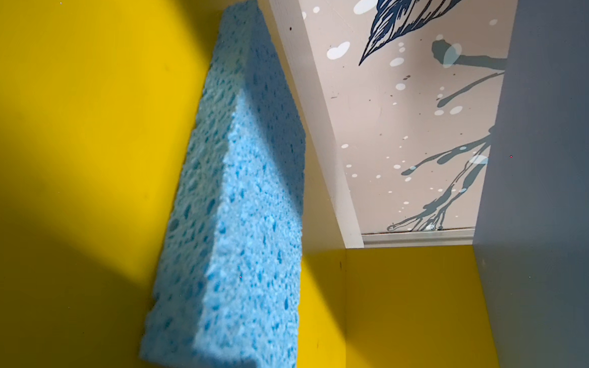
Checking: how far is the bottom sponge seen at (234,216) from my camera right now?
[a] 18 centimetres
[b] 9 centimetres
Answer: b
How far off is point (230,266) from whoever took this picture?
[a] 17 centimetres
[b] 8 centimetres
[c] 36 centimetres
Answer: b
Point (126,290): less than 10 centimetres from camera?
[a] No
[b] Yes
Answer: b
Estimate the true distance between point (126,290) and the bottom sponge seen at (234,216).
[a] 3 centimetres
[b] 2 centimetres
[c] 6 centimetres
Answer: a
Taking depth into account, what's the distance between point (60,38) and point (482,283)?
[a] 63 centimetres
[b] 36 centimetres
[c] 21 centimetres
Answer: b
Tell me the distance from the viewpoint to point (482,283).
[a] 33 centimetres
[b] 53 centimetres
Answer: a
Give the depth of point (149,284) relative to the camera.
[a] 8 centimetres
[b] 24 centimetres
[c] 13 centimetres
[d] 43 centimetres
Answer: a
